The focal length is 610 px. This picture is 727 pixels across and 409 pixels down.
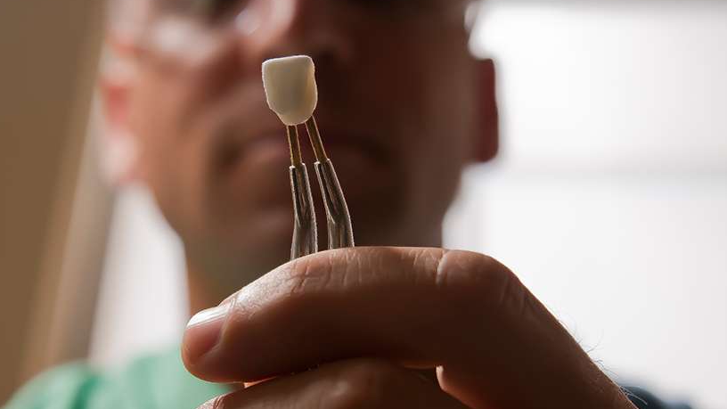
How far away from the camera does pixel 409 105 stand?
32 cm

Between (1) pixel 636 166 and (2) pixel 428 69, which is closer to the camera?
(2) pixel 428 69

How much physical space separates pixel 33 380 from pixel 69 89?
417 millimetres

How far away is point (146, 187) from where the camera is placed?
401 millimetres

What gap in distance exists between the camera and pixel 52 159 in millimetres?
807

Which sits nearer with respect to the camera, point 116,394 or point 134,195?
point 116,394

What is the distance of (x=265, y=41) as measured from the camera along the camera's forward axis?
291mm

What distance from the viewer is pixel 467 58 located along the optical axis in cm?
38

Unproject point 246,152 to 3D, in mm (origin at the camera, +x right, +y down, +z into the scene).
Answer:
(-57, -24, 283)

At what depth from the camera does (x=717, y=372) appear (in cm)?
67

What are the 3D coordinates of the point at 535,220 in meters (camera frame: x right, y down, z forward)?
(0.20, 0.02, 0.75)

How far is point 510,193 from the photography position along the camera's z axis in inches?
32.9

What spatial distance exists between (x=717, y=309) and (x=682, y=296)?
10 cm

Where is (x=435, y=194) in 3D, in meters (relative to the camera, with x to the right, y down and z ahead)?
(0.04, 0.00, 0.33)

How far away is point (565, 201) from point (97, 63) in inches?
26.7

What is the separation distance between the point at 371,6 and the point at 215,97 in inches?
3.9

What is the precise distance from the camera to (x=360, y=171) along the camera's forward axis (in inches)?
10.5

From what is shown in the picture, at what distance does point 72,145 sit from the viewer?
819mm

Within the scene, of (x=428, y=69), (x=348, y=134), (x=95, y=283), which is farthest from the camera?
(x=95, y=283)

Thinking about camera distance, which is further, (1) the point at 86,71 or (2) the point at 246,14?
(1) the point at 86,71

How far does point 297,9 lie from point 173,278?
57 centimetres

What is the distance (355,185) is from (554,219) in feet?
1.78

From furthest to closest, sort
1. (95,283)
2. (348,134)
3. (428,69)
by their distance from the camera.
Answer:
(95,283) → (428,69) → (348,134)
